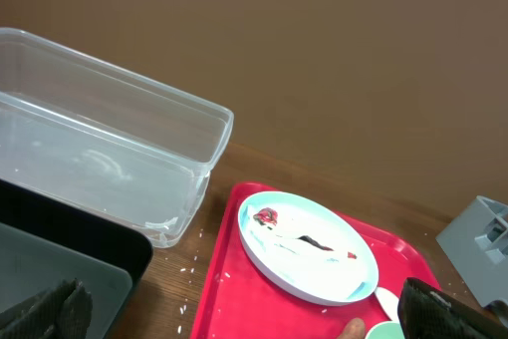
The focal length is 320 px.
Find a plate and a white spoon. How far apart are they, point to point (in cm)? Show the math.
Plate: pixel (307, 249), depth ≈ 41.2 cm
White spoon: pixel (386, 298), depth ≈ 37.8 cm
Offset across the image ≈ 10.1 cm
Depth offset = 41.2 - 37.8 = 3.4 cm
Straight-line distance = √(offset across the image² + depth offset²) = √(10.1² + 3.4²) = 10.7 cm
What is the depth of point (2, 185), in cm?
27.1
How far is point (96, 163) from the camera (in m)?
0.358
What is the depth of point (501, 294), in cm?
42.9
